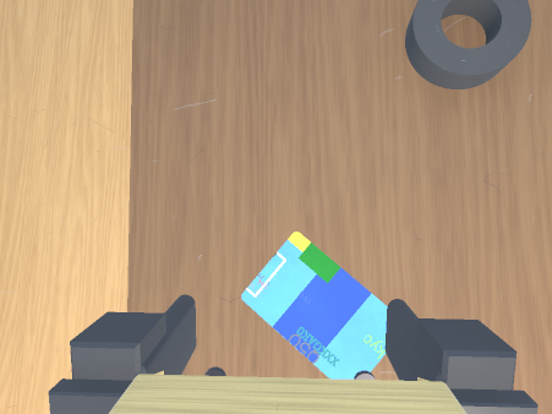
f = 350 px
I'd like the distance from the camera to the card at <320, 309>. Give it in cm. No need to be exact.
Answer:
about 21 cm
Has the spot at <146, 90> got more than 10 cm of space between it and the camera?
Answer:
yep
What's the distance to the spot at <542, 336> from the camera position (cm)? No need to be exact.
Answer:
about 19 cm
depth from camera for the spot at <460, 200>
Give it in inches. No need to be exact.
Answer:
about 8 in
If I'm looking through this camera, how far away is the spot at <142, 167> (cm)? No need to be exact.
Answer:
about 23 cm
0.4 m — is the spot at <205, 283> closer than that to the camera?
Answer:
yep
